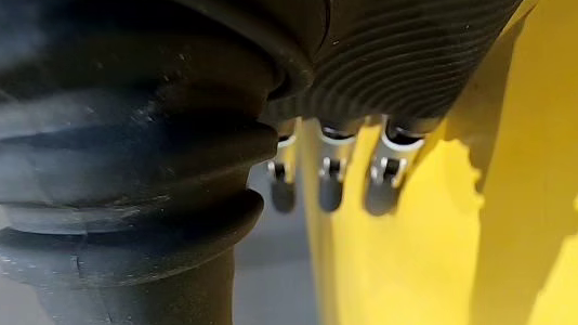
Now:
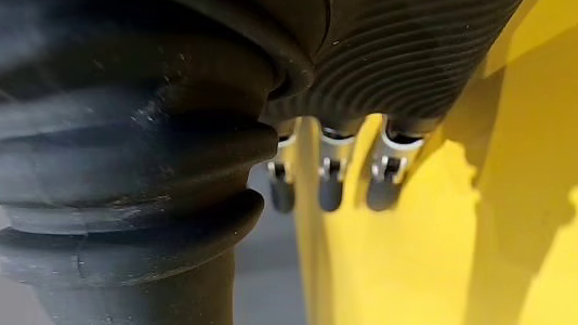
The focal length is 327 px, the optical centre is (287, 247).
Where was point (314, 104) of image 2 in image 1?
on the gripper
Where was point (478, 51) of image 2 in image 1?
on the gripper
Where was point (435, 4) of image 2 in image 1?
on the gripper
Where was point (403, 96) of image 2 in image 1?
on the gripper
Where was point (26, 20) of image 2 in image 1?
on the gripper
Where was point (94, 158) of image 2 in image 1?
on the gripper
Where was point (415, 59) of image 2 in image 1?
on the gripper
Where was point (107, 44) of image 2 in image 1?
on the gripper
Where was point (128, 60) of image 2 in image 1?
on the gripper
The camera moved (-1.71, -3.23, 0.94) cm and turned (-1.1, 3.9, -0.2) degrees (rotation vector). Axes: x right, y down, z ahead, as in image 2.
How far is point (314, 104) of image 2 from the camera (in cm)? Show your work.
Match in image 1: it moves with the camera, so can't triangulate
Depth: about 9.5 cm
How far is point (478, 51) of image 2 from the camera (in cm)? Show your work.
Match in image 1: it moves with the camera, so can't triangulate
Depth: about 8.1 cm
